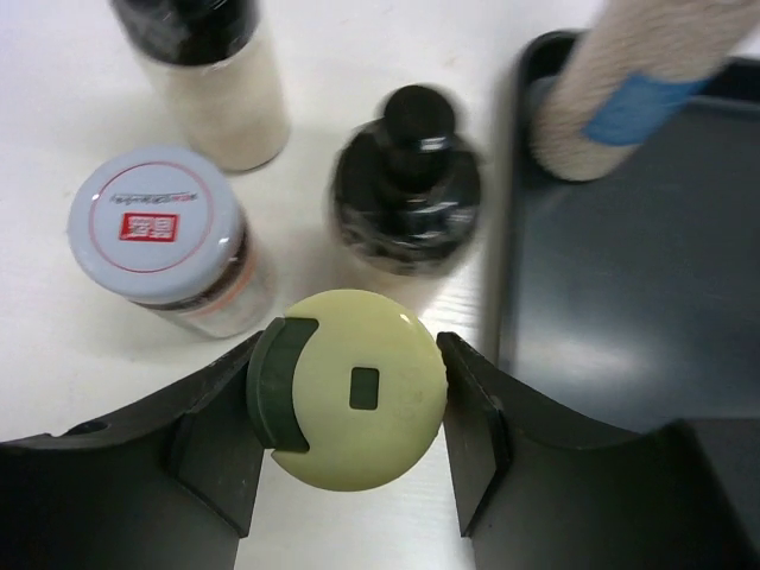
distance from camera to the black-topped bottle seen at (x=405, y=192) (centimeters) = 15.4
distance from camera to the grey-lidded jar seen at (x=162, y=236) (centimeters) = 17.0
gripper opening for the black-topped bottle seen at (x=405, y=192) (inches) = 2.1
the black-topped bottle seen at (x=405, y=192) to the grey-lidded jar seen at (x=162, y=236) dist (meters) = 0.091
